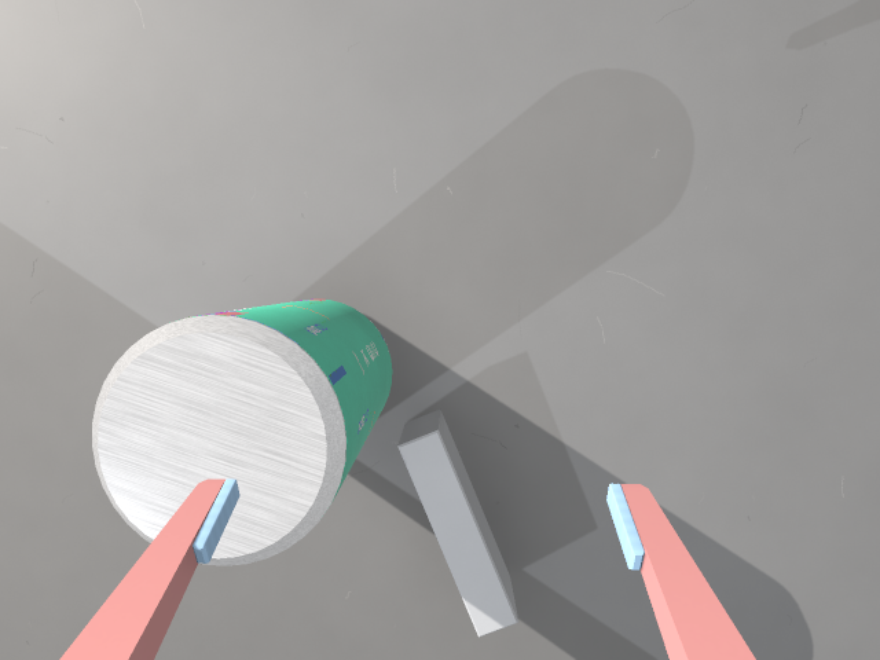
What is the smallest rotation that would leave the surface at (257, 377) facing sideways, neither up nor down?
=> 90 deg.
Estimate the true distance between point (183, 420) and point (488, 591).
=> 0.148 metres.
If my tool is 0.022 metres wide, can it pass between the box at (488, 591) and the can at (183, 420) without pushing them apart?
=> No.
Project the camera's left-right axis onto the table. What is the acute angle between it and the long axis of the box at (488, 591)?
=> 68 deg.
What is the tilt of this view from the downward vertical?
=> 5 deg.
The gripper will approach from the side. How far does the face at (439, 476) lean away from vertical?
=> 90 deg.
